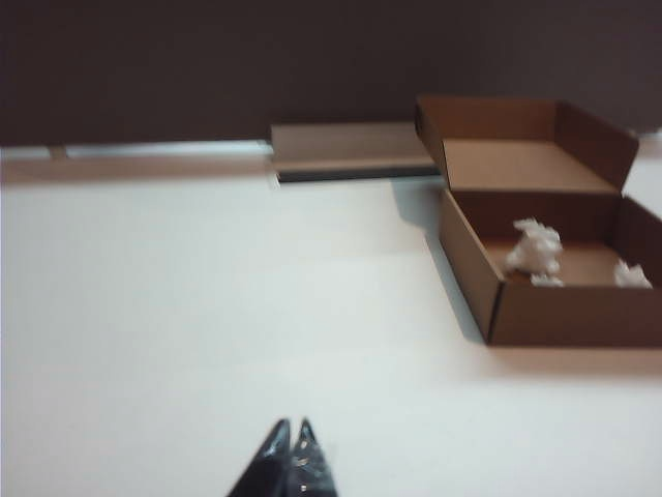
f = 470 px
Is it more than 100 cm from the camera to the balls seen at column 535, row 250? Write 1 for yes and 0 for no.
0
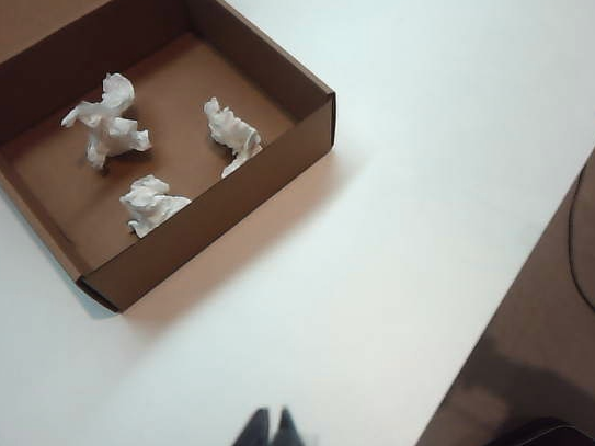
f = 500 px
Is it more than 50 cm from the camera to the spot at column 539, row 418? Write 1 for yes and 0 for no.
1
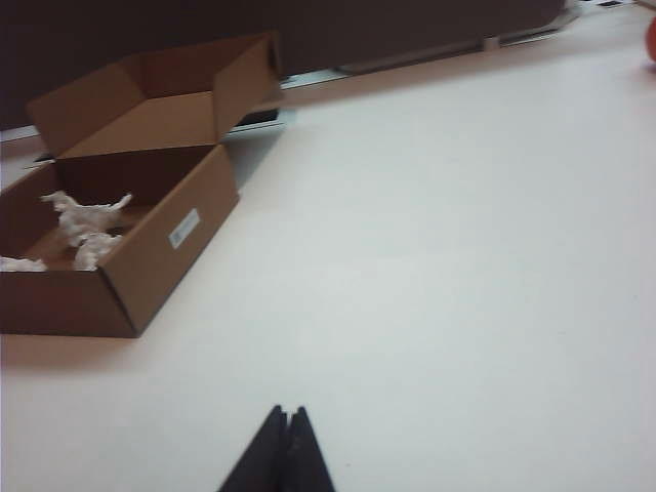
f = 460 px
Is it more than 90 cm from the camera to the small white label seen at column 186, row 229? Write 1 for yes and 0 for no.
0
